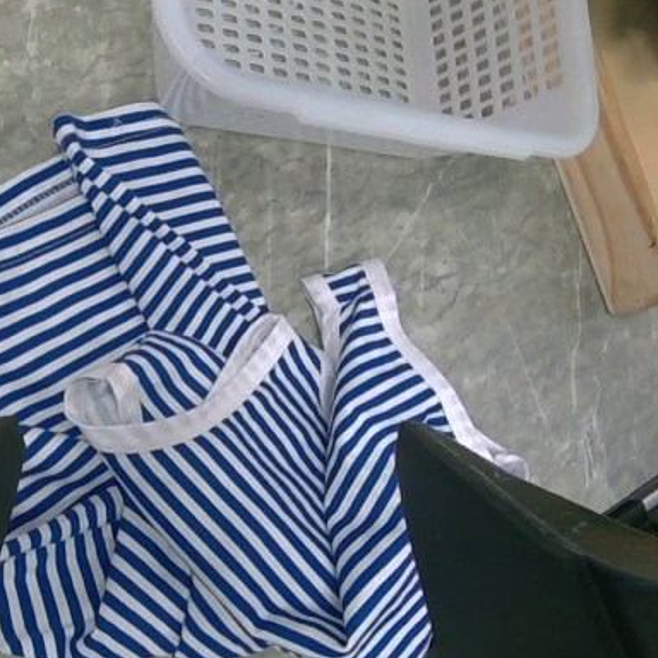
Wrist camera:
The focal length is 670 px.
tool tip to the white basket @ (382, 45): 15.0 in
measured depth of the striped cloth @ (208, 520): 11.8 in
